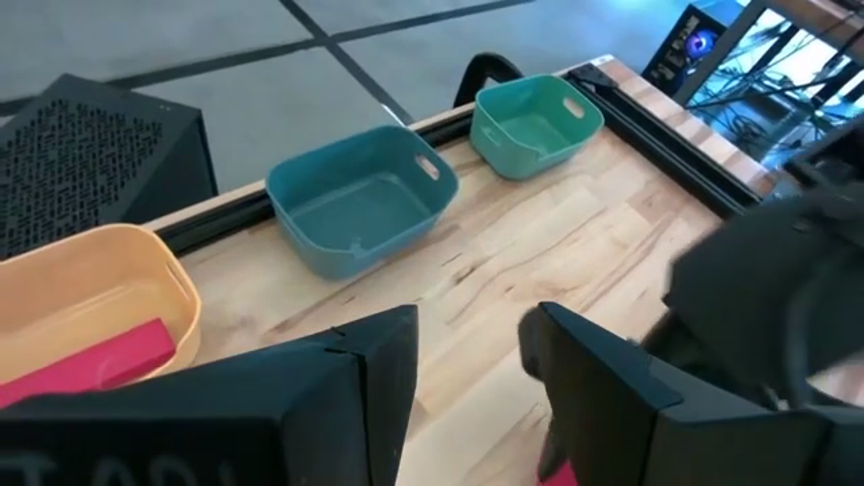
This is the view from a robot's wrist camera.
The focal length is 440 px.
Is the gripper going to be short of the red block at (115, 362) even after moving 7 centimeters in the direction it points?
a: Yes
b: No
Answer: a
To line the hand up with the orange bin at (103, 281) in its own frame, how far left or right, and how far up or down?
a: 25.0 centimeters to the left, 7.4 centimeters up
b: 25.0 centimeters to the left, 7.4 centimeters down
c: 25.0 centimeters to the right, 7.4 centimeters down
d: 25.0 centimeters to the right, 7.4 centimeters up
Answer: b
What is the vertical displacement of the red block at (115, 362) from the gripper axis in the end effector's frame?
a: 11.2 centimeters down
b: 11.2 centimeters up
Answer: a
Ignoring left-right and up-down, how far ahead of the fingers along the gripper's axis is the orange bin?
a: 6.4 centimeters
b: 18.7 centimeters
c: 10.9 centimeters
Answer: b
